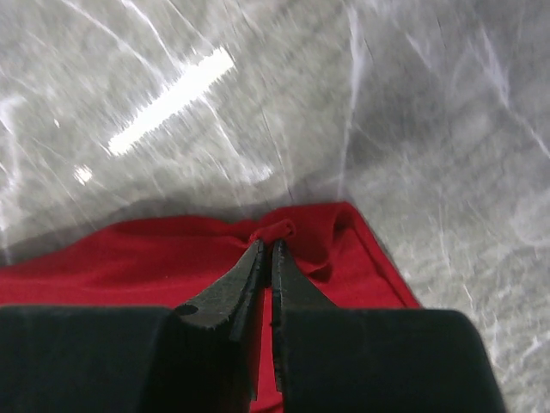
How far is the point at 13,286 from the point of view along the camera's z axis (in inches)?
8.74

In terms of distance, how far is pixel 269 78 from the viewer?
0.453 ft

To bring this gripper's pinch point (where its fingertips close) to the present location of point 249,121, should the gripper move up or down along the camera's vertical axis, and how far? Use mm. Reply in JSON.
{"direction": "up", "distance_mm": 55}

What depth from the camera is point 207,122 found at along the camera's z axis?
15.2cm

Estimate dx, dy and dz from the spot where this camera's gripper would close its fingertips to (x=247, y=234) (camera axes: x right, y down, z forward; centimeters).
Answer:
(-1.3, -0.3, 2.8)

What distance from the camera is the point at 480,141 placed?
0.141 meters

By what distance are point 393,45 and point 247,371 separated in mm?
120

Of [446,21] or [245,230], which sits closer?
[446,21]

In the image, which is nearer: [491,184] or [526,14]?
[526,14]

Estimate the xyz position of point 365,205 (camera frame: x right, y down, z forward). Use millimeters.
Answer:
(41, 0, 165)

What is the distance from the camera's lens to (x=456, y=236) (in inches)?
6.62

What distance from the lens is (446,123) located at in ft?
0.455

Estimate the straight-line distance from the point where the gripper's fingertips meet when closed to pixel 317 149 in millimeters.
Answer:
48

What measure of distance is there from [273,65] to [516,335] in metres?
0.208

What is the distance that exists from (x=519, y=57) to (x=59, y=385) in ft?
0.517

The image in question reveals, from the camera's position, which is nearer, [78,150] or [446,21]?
[446,21]

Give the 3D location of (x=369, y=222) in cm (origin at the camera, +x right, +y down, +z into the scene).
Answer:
(4.4, 0.9, 17.0)

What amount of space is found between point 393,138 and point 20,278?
241mm

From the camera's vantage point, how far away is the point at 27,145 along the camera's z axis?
6.75 inches

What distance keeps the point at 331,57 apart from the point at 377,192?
6.5cm

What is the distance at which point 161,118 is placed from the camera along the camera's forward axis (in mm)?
154

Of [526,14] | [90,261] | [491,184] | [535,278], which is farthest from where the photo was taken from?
[90,261]

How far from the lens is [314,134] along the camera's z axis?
14.9 centimetres

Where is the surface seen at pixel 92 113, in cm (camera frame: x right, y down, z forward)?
(-8.9, -4.3, 15.7)

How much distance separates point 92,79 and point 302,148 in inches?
3.86

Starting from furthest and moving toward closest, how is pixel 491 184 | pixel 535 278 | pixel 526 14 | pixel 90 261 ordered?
pixel 90 261
pixel 535 278
pixel 491 184
pixel 526 14

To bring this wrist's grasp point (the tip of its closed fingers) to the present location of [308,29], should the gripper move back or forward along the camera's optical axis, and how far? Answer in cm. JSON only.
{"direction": "back", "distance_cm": 2.3}
